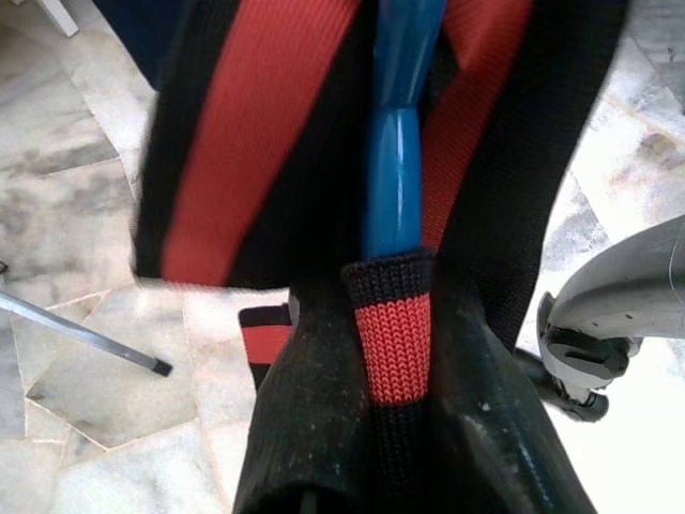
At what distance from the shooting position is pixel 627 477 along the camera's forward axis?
71.2 centimetres

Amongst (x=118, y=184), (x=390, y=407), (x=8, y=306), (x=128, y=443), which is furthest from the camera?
(x=118, y=184)

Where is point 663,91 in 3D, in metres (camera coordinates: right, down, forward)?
(0.761, -0.397, 1.043)

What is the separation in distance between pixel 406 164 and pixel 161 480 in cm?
87.3

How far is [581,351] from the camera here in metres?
0.429

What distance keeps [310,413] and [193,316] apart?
878 mm

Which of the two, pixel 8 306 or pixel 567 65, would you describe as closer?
pixel 567 65

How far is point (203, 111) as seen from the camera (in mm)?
69

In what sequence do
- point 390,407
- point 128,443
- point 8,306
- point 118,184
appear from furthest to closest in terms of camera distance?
point 118,184
point 128,443
point 8,306
point 390,407

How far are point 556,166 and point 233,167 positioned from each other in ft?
0.196

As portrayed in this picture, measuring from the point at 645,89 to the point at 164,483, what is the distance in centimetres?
135.4

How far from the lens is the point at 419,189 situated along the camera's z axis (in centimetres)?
6.7

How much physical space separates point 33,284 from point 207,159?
107.7 cm

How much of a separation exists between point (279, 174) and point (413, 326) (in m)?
0.036

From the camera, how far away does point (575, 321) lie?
1.366 feet

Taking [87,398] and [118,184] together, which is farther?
[118,184]

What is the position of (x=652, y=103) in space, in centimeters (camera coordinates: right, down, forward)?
(72.8, -36.5, 103.1)

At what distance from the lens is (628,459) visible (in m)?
0.723

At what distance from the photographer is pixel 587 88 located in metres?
0.073

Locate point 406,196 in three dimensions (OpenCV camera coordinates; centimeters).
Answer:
(0.9, -0.9, 6.6)

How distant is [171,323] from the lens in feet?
2.845

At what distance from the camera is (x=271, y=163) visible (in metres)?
0.075

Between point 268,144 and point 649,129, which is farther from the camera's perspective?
point 649,129
